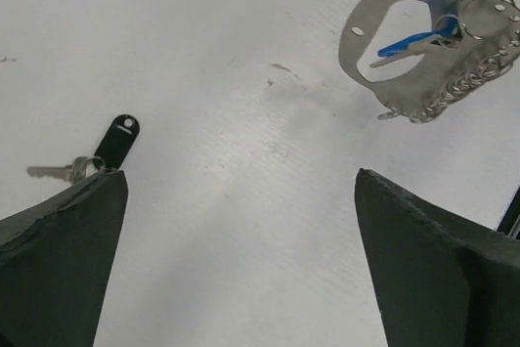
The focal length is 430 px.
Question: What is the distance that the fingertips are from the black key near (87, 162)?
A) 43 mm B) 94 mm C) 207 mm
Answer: C

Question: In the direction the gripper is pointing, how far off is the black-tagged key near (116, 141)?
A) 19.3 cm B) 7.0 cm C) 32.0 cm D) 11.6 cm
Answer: D

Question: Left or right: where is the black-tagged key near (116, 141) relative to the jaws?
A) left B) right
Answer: A

